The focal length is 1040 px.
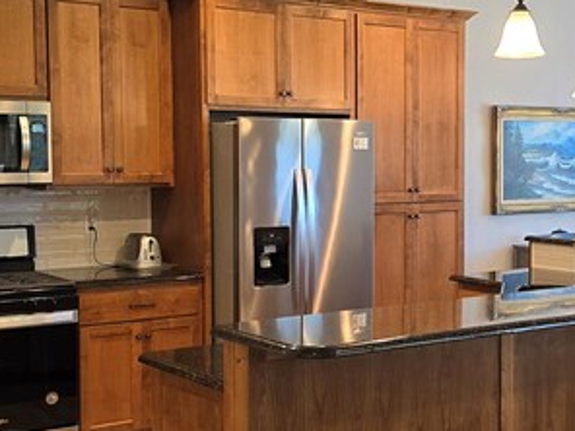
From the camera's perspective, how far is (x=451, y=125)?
253 inches

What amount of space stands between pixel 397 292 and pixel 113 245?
5.44 feet

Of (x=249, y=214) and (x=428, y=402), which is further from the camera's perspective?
(x=249, y=214)

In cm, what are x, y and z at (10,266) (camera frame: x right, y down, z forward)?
(-139, 26, 546)

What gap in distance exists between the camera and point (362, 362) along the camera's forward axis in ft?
9.49

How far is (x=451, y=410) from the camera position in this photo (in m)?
3.07

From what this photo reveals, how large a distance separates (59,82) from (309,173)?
4.32ft

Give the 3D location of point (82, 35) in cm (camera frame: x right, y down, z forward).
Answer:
(-101, -89, 533)

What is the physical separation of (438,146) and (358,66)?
0.76 m

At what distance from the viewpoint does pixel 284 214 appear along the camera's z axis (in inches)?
213

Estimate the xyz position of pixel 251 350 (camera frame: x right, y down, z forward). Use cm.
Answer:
(-9, 34, 266)

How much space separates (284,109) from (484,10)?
2.16m

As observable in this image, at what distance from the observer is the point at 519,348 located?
3199 mm

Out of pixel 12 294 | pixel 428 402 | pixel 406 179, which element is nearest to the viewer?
pixel 428 402

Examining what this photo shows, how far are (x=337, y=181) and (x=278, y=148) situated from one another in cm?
43

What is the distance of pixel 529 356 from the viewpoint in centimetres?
322

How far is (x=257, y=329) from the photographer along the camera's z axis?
8.88 ft

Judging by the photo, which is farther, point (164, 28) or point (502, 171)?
point (502, 171)

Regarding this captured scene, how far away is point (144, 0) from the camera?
18.2 ft

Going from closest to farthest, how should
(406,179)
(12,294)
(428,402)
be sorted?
(428,402), (12,294), (406,179)

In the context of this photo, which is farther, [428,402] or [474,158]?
[474,158]

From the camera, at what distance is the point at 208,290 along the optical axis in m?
5.44

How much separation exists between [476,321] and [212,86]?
290cm
